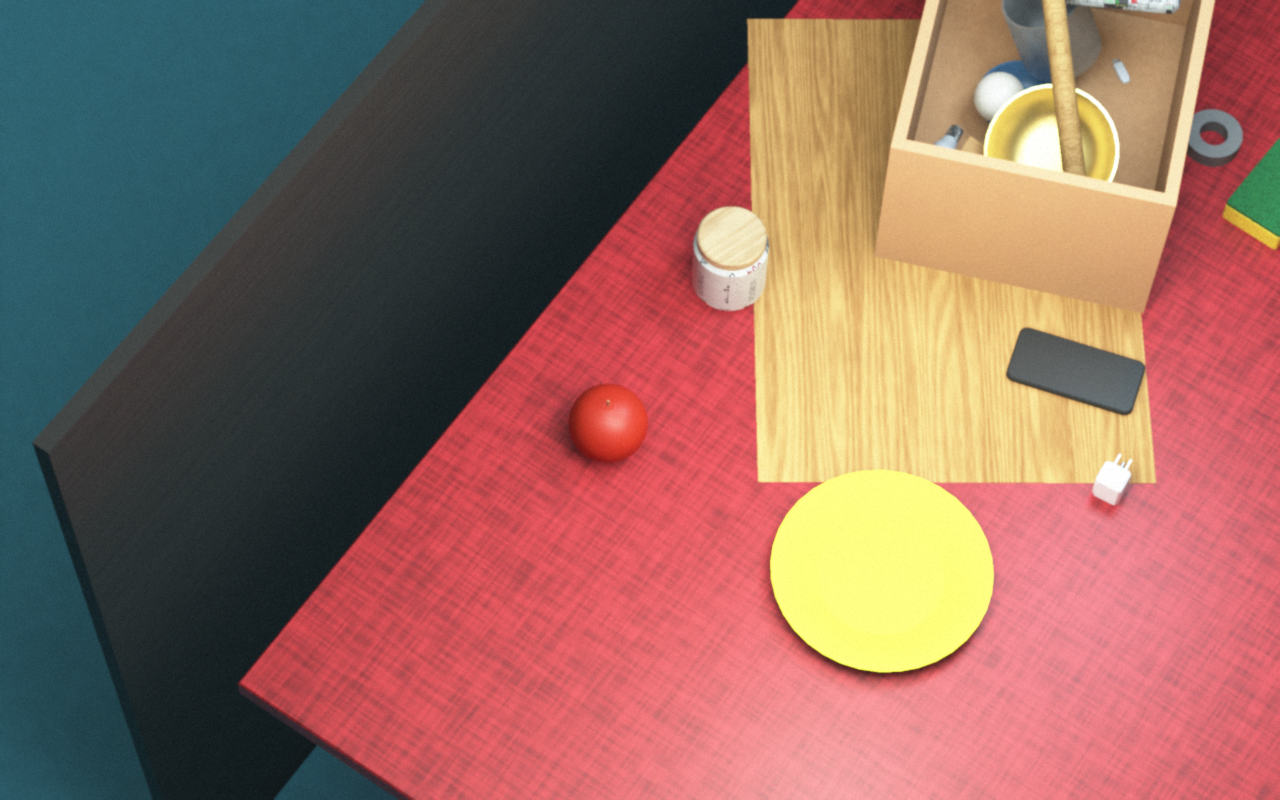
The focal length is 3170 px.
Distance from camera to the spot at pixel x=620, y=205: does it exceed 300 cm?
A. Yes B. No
A
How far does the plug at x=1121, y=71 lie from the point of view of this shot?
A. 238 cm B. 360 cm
B
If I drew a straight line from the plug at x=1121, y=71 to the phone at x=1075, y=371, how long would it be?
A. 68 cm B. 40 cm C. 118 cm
B
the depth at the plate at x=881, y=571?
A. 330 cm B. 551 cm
A
